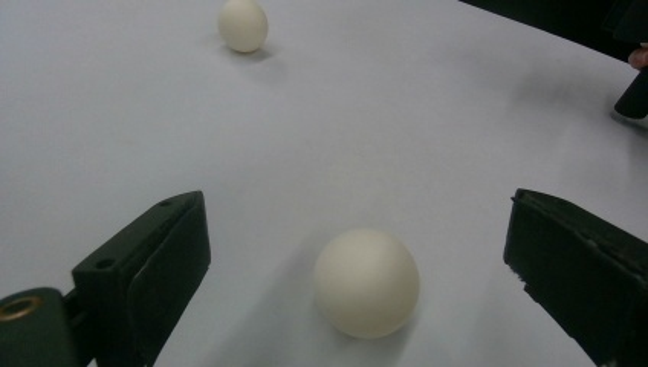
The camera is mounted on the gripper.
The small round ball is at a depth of 11 cm.
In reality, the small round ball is 4 cm wide.
